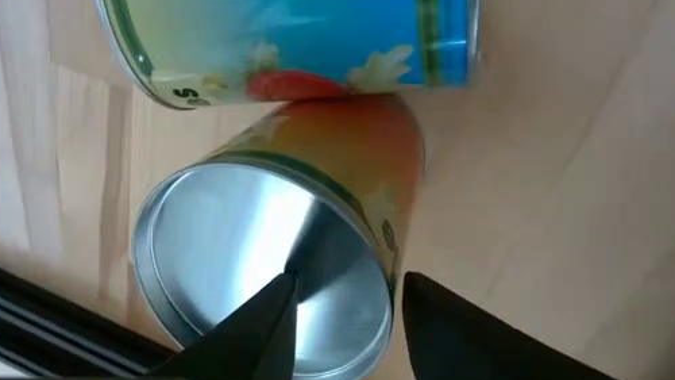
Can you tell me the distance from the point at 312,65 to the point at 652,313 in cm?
17.3

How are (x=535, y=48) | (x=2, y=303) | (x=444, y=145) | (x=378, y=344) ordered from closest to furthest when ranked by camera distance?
(x=378, y=344), (x=535, y=48), (x=444, y=145), (x=2, y=303)

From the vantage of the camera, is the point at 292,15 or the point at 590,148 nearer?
the point at 292,15

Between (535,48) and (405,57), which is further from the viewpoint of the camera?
(535,48)

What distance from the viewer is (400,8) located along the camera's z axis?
0.100m

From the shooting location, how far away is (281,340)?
0.255ft

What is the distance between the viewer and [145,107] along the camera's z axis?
20.2 centimetres

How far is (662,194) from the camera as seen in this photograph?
0.543ft

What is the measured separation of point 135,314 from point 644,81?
278mm

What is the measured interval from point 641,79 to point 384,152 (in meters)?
0.099

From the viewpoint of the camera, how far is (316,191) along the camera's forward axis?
8.3cm

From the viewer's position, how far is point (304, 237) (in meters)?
0.097

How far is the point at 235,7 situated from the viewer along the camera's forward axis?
4.20 inches

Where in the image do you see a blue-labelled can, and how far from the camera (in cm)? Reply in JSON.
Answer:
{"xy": [292, 33], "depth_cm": 10.8}

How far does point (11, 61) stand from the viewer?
0.688 feet

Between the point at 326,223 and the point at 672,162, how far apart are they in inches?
5.42

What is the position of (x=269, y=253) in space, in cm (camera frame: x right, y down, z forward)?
(-1.6, 1.5, 10.0)

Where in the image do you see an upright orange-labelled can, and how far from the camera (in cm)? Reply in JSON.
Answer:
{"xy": [230, 235], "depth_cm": 10.0}

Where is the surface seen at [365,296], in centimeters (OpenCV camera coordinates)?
(0.6, 2.4, 9.6)
